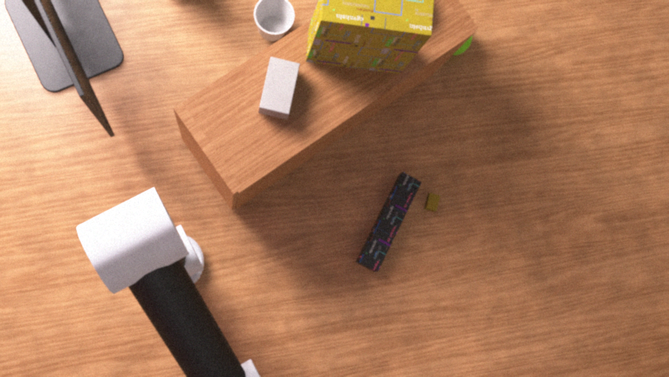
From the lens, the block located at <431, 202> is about 1.54 m away.
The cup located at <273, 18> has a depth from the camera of 1.55 m.
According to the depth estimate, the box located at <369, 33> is 1.10 m from the camera.
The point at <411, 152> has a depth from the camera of 1.56 m.
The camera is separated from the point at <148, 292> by 0.84 m.
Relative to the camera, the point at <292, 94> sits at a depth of 1.21 m.
